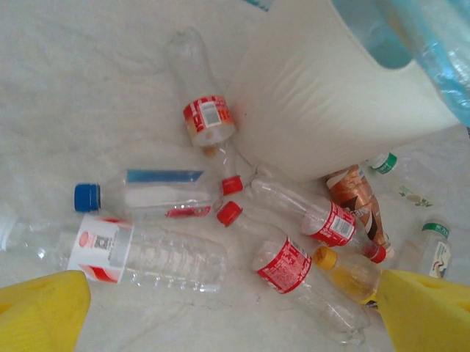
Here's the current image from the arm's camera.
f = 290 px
<question>Which direction, left or right, do you sweep the brown-wrapped bottle located at [356, 199] to get it closer to the gripper, as the camera sees it?</question>
<answer>Left</answer>
<question>The arm sets a ruler down so it separates the blue-capped bottle located at [147, 193] from the yellow-capped orange bottle located at [349, 275]. Which side of the ruler is the blue-capped bottle located at [147, 193] on in the image, left or right?</question>
<answer>Left</answer>
<question>Measuring horizontal pixel position from the image's left edge, is the brown-wrapped bottle located at [356, 199] farther from that edge than the capless red-labelled bottle located at [206, 110]?</question>
<answer>Yes</answer>
<question>If I nudge the blue-capped bottle located at [147, 193] horizontally to increase its separation from the gripper, does it move right or left?</question>
<answer>Left</answer>
<question>If the image were rotated 180 degrees, which side of the white-and-red label located at [125, 253] would the capless red-labelled bottle located at [206, 110] be on, left or right?</question>
<answer>Left</answer>
<question>Which side of the white-and-red label located at [125, 253] needs a block so the yellow-capped orange bottle located at [349, 275] can't slide sideways into it, right or left, from the camera's view?</question>
<answer>Right</answer>
